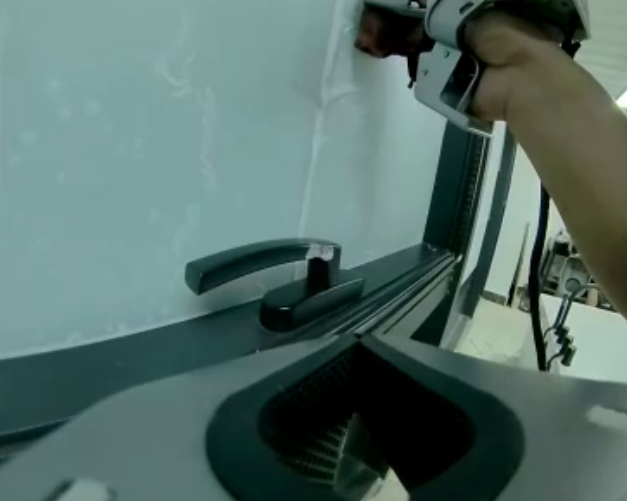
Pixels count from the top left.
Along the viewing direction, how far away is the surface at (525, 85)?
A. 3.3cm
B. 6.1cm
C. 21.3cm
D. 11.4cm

D

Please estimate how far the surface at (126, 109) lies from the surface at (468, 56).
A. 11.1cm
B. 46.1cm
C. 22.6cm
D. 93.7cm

C

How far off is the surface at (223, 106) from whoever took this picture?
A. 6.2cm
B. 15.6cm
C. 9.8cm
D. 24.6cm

B

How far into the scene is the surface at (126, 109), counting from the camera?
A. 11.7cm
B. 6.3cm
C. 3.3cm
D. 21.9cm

A

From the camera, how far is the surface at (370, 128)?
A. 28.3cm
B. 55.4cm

A

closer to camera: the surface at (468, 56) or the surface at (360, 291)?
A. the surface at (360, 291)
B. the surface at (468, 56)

B

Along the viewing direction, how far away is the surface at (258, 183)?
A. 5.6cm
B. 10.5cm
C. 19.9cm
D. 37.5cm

C

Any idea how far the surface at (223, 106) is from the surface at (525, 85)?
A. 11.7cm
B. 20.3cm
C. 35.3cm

B

